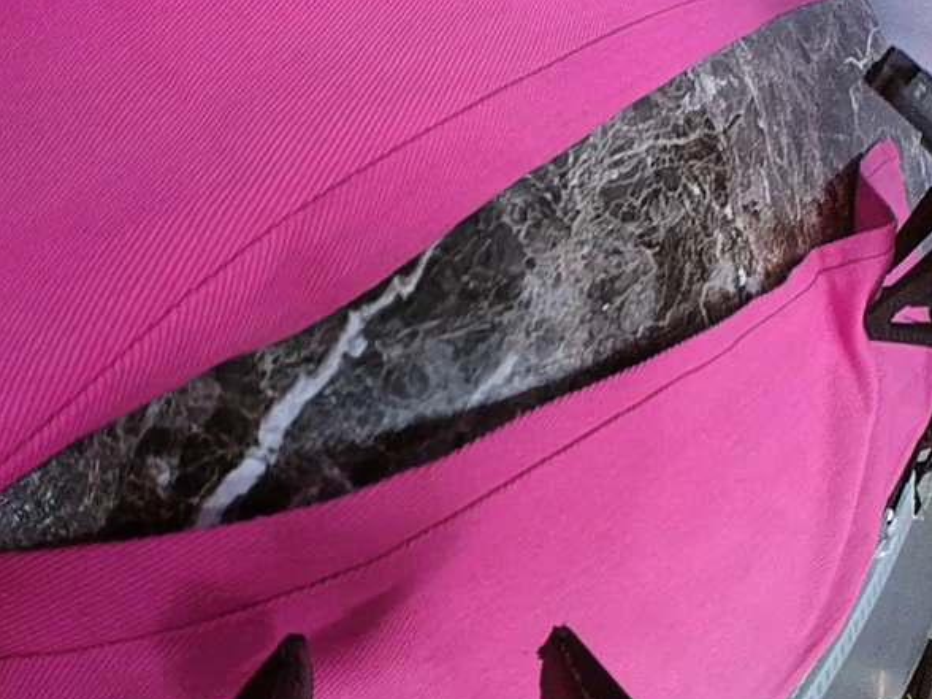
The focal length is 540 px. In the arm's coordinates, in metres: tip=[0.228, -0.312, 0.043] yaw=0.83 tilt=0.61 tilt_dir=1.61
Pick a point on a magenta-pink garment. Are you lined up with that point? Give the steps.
Magenta-pink garment: pixel (685, 509)
Where the gripper would land if lowered straight down: (382, 610)
Offset right in the image ≈ 0.106 m
Offset up in the image ≈ 0.007 m
Image right, in the arm's axes = (cos(yaw), sin(yaw)) = (cos(0.83), sin(0.83)) = (0.675, 0.738)
Image up, in the arm's axes = (-sin(yaw), cos(yaw)) = (-0.738, 0.675)
Move = offset right * image right + offset up * image up = 0.106 * (0.675, 0.738) + 0.007 * (-0.738, 0.675) = (0.066, 0.083) m
Target = tip + move = (0.228, -0.312) + (0.066, 0.083) = (0.294, -0.229) m
Distance to move = sqrt(0.066^2 + 0.083^2) = 0.106 m
Lined up (within 0.02 m)? 0.106 >= 0.02, so no
